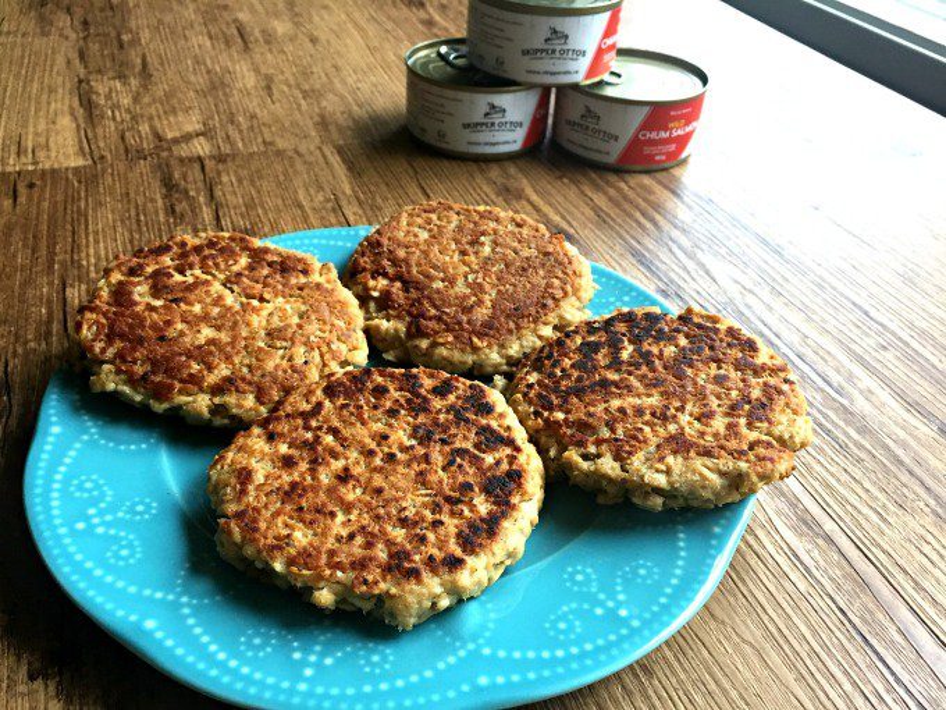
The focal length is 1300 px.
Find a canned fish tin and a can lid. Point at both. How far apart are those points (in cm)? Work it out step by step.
Canned fish tin: pixel (633, 113), depth ≈ 66.0 cm
Can lid: pixel (650, 78), depth ≈ 68.1 cm
Gap in the image plane ≈ 2.5 cm
Depth gap = 68.1 − 66.0 = 2.1 cm
Straight-line distance = √(gap in the image plane² + depth gap²) = √(2.5² + 2.1²) = 3.3 cm
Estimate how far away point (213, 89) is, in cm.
73.8
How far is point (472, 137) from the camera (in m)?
0.68
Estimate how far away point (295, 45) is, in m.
0.80
